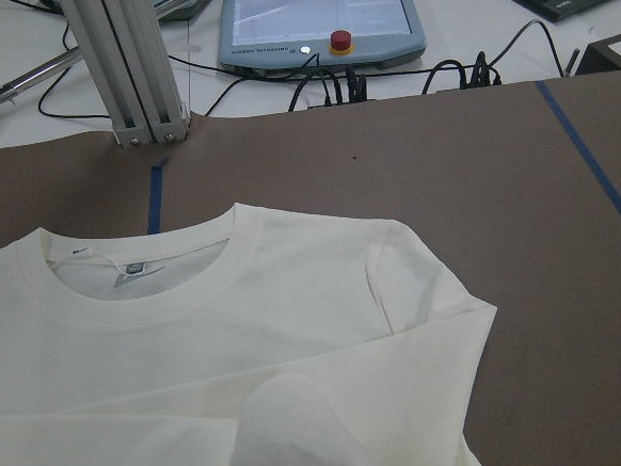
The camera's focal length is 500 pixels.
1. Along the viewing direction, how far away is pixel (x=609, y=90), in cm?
About 52.0cm
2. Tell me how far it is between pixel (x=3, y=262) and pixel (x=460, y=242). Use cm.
About 37.5cm
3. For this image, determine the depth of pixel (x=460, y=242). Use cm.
About 40.7cm
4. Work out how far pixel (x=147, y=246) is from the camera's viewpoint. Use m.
About 0.415m
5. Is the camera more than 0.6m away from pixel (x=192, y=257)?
No
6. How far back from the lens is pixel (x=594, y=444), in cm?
About 30.7cm
